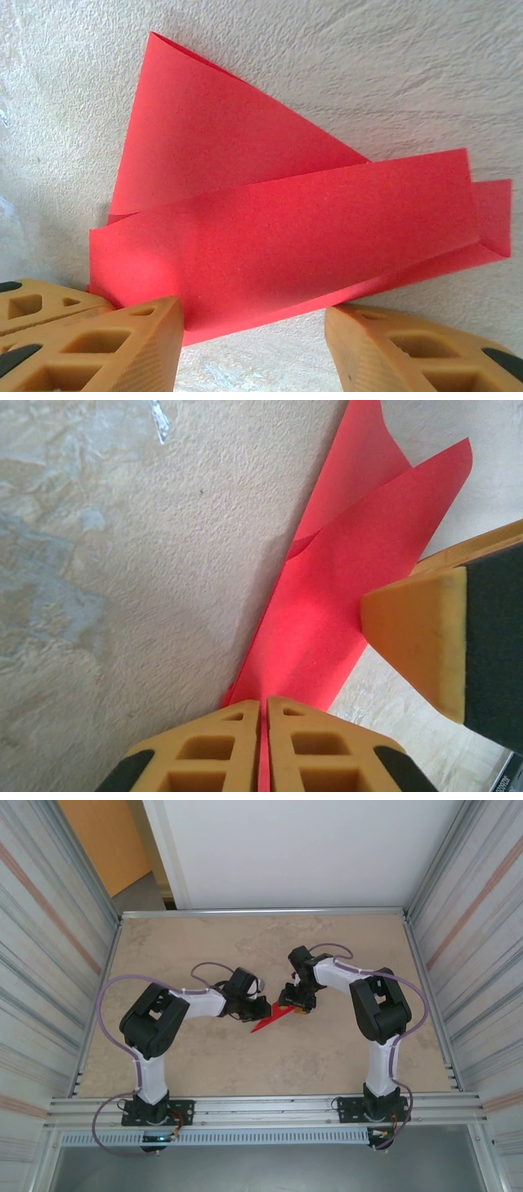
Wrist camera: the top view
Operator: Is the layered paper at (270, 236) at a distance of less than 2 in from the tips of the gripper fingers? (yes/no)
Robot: yes
